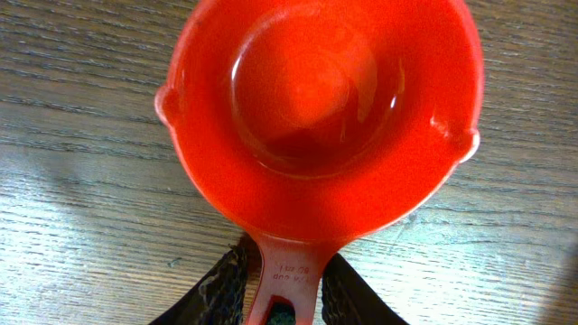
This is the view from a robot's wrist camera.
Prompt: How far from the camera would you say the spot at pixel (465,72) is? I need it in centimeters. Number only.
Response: 6.1

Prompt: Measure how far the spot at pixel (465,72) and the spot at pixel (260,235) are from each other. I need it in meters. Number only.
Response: 0.058

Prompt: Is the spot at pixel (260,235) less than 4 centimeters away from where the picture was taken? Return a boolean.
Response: False

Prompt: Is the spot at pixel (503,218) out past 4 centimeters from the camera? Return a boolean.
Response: True

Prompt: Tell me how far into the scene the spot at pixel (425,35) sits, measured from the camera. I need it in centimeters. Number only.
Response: 6.6

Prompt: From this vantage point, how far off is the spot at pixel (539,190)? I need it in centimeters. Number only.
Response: 9.7

